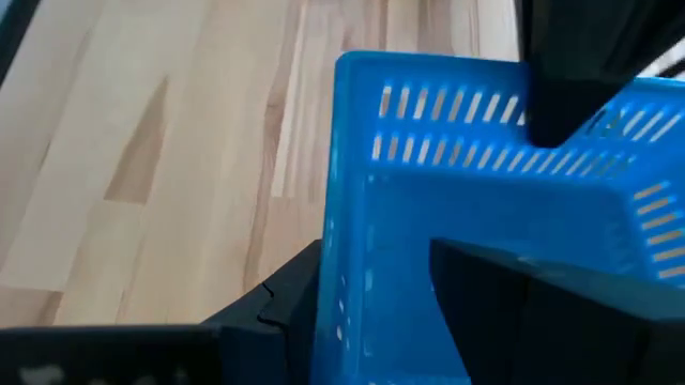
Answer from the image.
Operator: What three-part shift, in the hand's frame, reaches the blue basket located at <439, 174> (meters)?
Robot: right 0.035m, then up 0.002m, then forward 0.075m
